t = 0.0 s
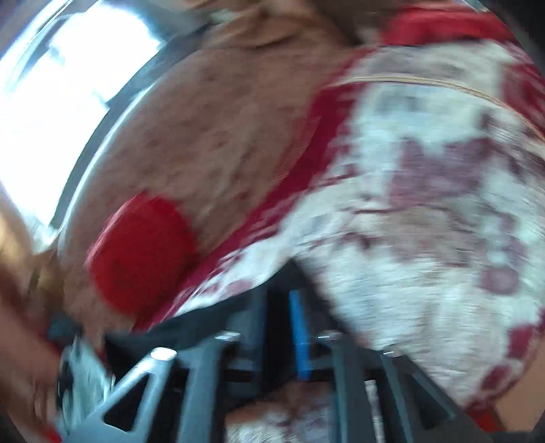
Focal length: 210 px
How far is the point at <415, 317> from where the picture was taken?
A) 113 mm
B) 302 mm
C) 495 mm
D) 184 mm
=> A
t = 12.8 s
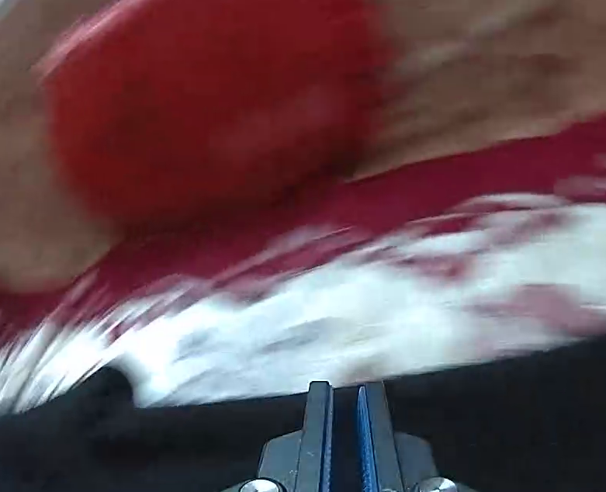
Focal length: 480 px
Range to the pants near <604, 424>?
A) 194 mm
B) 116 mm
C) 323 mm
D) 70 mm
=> B
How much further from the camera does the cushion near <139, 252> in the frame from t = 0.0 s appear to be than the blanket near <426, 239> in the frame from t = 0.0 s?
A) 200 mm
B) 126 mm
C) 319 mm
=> C
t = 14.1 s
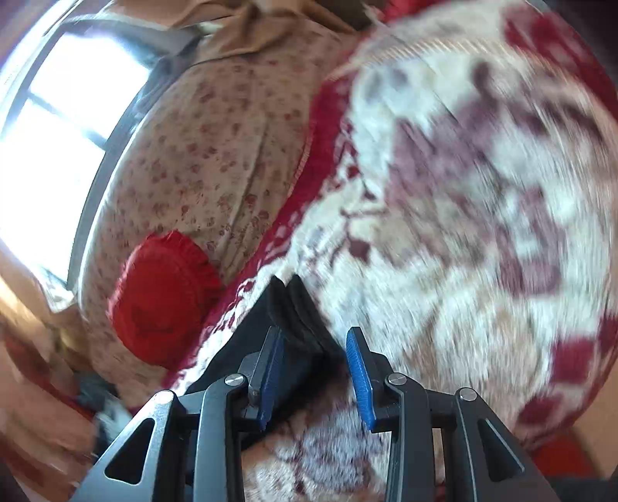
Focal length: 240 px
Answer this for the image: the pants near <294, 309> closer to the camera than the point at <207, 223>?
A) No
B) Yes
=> B
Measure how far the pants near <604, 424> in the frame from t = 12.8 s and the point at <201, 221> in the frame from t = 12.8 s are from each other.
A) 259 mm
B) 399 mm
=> B
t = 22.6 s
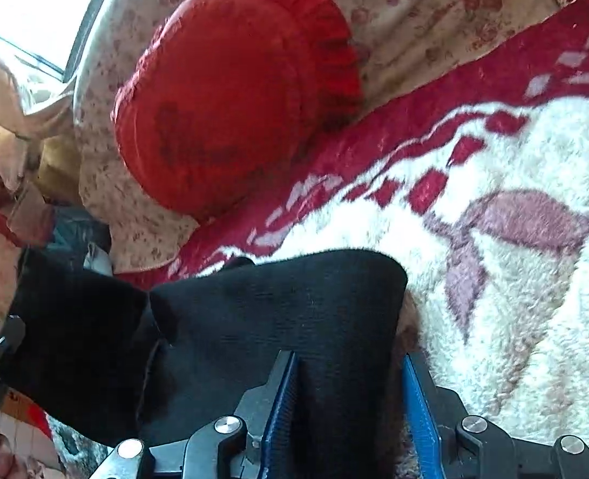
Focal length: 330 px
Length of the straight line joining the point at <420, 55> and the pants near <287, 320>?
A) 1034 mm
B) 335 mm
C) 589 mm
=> B
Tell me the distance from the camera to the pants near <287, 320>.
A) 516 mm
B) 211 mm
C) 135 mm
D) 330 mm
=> C
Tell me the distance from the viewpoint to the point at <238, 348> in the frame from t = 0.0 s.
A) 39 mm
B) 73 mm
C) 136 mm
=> B
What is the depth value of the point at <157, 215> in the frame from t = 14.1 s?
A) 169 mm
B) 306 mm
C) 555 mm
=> C
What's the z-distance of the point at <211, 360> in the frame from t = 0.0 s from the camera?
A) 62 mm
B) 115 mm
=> A
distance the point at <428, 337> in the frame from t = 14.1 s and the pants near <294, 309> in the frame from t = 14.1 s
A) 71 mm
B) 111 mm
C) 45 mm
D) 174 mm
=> B
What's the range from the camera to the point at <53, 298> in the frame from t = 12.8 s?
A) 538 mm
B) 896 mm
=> A
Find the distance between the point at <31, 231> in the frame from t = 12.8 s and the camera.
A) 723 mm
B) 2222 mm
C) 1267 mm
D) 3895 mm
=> A
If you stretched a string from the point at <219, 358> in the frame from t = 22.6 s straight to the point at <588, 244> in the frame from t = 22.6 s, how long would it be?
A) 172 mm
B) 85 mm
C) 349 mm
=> A
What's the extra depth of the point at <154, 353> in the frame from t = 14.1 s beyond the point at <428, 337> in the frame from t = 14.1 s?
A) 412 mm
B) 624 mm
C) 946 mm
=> A
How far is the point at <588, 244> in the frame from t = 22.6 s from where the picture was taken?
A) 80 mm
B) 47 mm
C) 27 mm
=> A
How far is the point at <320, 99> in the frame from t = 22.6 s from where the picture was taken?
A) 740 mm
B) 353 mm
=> B
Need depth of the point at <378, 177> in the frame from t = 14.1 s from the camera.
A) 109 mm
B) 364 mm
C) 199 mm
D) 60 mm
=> C
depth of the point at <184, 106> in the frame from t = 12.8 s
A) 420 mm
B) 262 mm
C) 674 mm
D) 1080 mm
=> A
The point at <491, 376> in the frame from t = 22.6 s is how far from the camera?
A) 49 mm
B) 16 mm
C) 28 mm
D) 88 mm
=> D
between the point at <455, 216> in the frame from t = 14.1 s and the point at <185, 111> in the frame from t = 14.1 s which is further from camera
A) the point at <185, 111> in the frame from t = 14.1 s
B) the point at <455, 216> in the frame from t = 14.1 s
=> A
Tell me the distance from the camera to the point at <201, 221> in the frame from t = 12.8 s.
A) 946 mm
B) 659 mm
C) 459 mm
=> C
